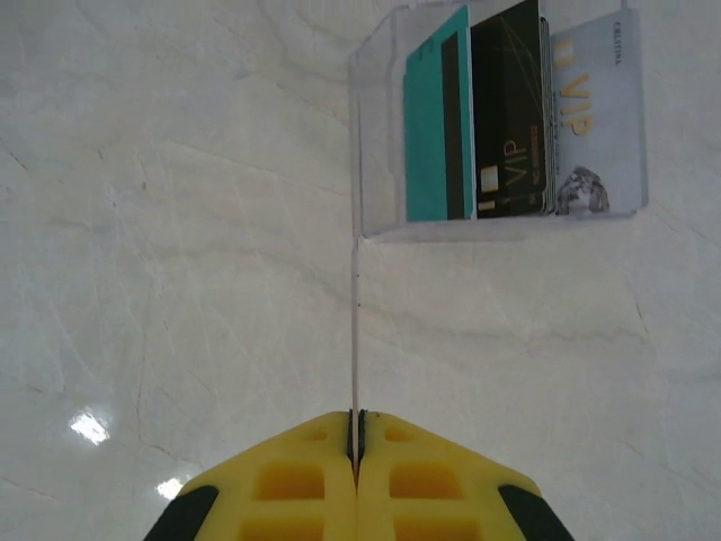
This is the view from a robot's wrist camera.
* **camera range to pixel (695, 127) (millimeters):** 256
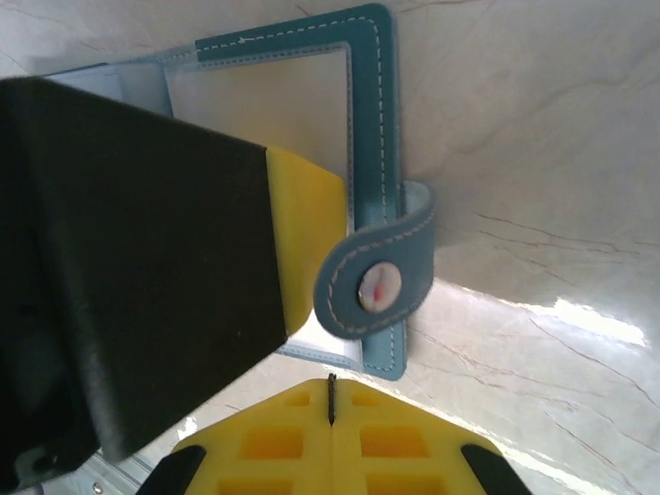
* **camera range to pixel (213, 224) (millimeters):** 66
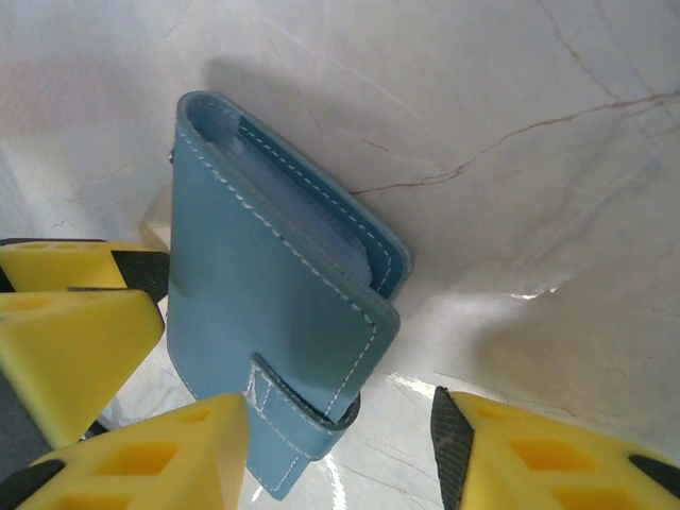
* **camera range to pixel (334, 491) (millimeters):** 166
